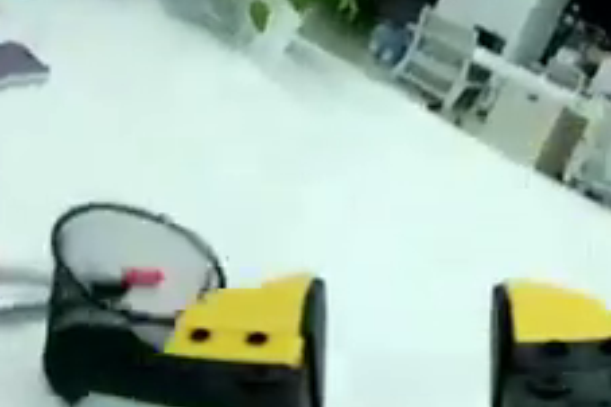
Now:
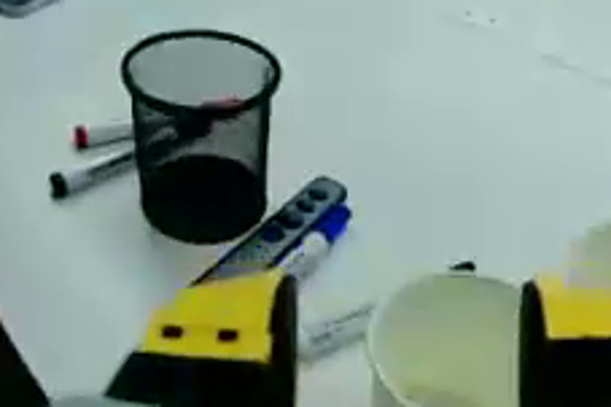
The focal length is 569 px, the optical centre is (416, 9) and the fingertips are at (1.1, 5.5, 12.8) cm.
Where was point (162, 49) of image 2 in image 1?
[94, 215]
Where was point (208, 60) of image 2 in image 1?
[137, 227]
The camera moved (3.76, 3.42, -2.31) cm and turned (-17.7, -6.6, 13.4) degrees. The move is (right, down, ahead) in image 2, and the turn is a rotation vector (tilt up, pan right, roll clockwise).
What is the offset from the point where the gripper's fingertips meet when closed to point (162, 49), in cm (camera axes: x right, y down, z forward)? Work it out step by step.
Same point in image 1: (94, 215)
Lens distortion: too large to triangulate
Estimated depth ≈ 31.6 cm
Right of the camera ≈ -15.2 cm
Down from the camera ≈ 2.4 cm
Offset = (right, down, depth) − fingertips = (-15.2, 2.4, 31.6) − (1.1, 5.5, 12.8) = (-16.3, -3.1, 18.8) cm
Would the fingertips close on that exact spot? no
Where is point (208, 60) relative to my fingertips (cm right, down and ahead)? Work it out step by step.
Same point in image 1: (137, 227)
Lens distortion: too large to triangulate
Estimated depth ≈ 33.6 cm
Right of the camera ≈ -12.9 cm
Down from the camera ≈ 3.2 cm
Offset = (right, down, depth) − fingertips = (-12.9, 3.2, 33.6) − (1.1, 5.5, 12.8) = (-14.0, -2.3, 20.8) cm
Would the fingertips close on that exact spot? no
